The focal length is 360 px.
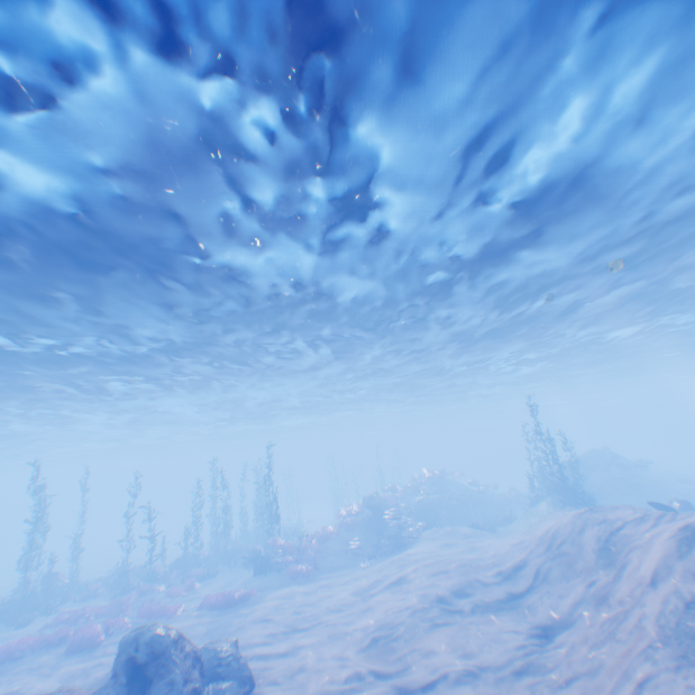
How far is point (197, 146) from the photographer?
7.99 m

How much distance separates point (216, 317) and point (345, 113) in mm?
10870

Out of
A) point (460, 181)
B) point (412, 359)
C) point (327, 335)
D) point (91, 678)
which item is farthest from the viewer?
point (412, 359)

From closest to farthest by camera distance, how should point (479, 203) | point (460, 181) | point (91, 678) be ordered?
1. point (460, 181)
2. point (479, 203)
3. point (91, 678)

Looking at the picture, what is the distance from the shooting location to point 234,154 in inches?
327

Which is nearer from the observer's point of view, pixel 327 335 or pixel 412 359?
pixel 327 335

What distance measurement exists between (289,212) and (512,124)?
239 inches

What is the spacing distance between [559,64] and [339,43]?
4.56m

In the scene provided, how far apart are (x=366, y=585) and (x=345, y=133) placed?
18.4 m

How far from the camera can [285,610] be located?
15641 millimetres

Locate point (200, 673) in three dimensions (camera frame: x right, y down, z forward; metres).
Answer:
(-3.77, 8.35, 9.27)

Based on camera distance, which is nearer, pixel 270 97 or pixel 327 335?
pixel 270 97

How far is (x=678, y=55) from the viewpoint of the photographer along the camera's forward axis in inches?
292

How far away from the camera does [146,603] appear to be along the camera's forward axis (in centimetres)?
2006

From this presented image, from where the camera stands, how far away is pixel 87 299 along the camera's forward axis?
13342mm

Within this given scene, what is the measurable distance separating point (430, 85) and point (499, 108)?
1.83 metres

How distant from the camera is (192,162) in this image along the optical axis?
8359mm

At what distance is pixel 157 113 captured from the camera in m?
7.20

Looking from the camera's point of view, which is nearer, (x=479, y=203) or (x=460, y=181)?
(x=460, y=181)

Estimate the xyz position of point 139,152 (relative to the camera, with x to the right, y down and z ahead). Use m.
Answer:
(-4.60, -4.33, 7.95)

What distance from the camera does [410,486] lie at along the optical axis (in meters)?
34.0

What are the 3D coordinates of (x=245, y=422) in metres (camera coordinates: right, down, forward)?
(-12.70, 9.33, 44.73)

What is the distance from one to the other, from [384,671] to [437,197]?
13273 millimetres
